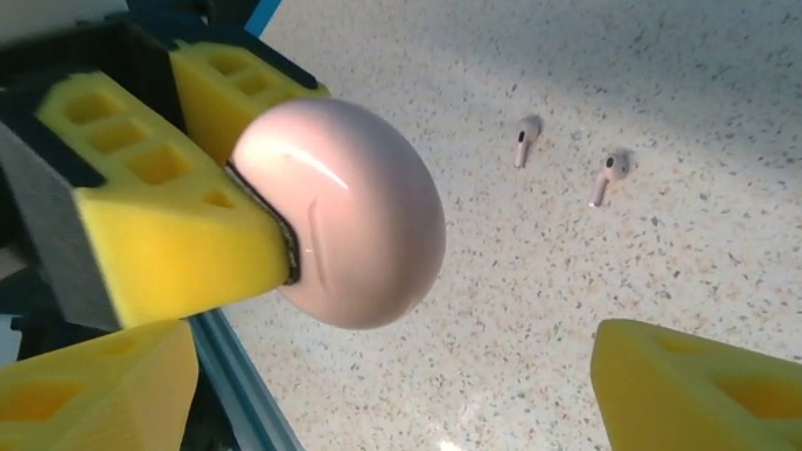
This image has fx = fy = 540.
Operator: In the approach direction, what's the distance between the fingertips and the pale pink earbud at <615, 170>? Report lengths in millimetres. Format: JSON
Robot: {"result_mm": 193}
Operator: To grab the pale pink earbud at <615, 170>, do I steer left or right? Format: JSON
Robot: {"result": "right"}
